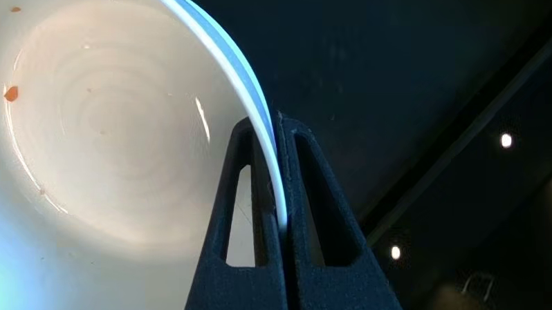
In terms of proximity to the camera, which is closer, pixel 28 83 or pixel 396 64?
pixel 28 83

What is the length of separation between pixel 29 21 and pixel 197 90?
0.182 feet

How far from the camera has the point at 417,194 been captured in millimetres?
202

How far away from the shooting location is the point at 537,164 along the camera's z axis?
19.6 cm

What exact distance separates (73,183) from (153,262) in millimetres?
40

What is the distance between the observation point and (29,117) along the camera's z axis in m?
0.14

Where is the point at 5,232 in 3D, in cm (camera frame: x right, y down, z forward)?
(-9.5, 2.7, 14.8)

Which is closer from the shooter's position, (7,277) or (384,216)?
(7,277)

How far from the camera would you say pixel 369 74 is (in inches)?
7.44

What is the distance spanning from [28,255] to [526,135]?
0.20 m

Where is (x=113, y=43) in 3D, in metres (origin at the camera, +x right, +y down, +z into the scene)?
(-0.051, -0.035, 0.135)

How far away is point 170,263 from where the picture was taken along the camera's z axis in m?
0.16

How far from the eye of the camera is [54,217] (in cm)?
15.7

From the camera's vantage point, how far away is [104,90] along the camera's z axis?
0.463 feet

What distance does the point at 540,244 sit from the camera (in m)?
0.21

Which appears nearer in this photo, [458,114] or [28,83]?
[28,83]

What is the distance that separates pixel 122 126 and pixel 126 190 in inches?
0.95

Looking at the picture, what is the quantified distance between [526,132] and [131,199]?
0.526 feet

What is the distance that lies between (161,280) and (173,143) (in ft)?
0.16

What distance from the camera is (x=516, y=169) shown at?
0.645ft

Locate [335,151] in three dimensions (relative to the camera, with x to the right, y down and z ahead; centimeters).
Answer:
(2.5, -0.2, 19.9)
